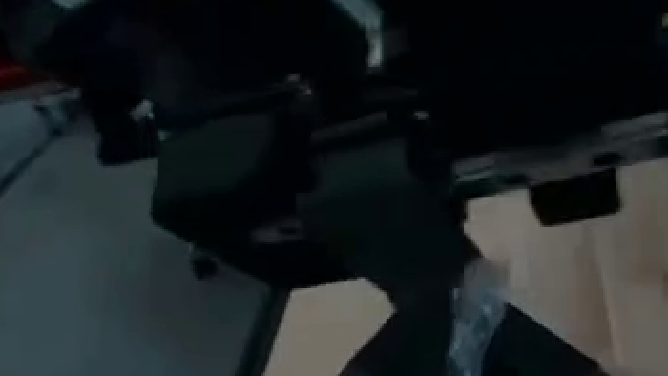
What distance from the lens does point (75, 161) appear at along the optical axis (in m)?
2.923

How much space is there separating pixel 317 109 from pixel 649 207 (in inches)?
12.59

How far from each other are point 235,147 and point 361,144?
35mm

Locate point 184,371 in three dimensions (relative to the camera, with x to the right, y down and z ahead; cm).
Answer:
(-38.5, 47.7, 163.2)

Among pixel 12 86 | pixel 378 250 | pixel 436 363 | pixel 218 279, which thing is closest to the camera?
pixel 436 363

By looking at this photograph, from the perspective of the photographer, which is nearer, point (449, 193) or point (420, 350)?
point (420, 350)

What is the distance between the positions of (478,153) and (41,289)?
2.268 metres

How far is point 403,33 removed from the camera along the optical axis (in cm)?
14.4

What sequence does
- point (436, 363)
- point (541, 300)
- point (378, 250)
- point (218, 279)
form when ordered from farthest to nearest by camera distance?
point (218, 279) → point (541, 300) → point (378, 250) → point (436, 363)

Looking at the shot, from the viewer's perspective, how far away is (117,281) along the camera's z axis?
6.701 ft

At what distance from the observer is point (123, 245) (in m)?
2.216

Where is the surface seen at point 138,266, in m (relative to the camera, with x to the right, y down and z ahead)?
(-0.633, 0.258, 2.077)

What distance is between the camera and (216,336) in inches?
66.62

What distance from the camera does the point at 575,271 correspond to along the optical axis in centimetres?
36.8

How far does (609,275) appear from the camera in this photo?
1.167 ft

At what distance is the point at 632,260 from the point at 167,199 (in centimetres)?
30.2

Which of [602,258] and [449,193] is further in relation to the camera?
[602,258]

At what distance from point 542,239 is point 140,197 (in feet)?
7.355

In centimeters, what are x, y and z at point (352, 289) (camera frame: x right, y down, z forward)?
(1.3, 6.9, 42.0)

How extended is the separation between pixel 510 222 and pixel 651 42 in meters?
0.300

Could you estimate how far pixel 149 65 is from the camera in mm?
647

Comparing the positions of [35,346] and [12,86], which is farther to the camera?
[12,86]

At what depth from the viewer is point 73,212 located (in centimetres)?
252.8
